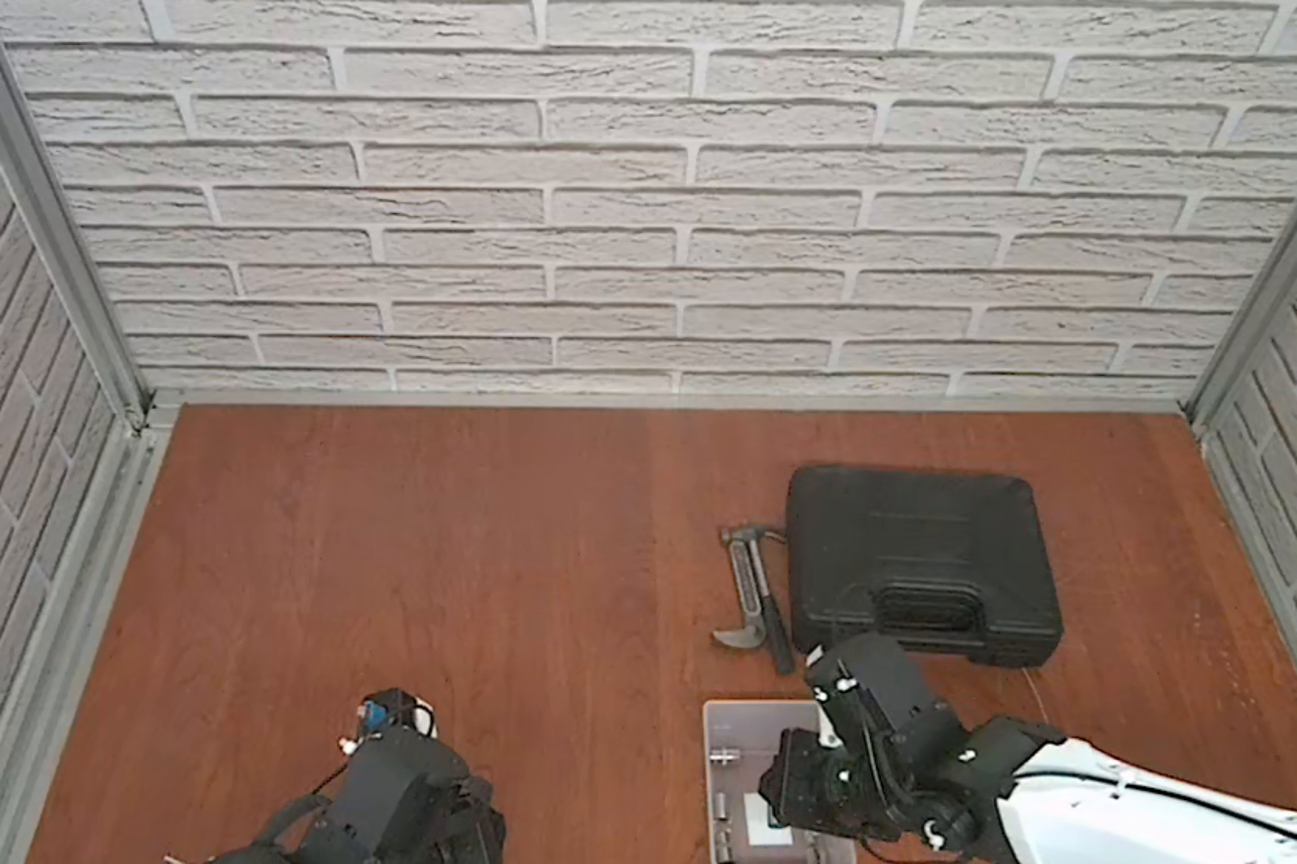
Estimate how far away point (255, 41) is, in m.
0.953
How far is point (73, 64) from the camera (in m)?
0.965
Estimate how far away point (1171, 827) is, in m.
0.542
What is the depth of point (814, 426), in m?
1.219
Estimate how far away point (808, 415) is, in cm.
123.8
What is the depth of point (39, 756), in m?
0.982
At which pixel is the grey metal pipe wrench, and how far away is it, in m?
(764, 628), 1.038 m
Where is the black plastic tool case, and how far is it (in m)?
(883, 560), 1.038 m
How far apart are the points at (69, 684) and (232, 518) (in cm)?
21.9
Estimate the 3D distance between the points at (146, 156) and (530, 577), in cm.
52.7
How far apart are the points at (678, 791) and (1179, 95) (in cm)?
74.9
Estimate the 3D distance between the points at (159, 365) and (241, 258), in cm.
19.2
